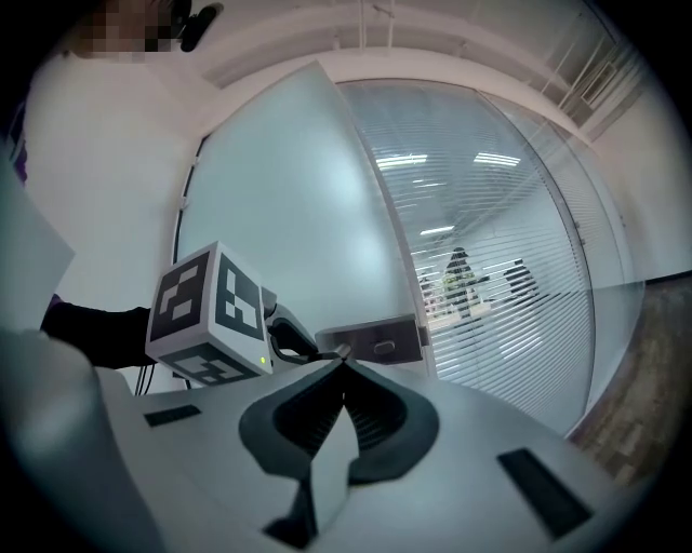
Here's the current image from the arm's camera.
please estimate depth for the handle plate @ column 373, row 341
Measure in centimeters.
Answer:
23.0
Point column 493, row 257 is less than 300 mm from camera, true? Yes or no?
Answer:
no
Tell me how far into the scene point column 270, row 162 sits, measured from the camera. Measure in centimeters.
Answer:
54.4
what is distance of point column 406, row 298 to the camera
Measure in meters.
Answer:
0.415
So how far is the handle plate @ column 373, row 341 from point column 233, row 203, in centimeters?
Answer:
67.7
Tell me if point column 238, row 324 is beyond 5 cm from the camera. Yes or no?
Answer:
yes
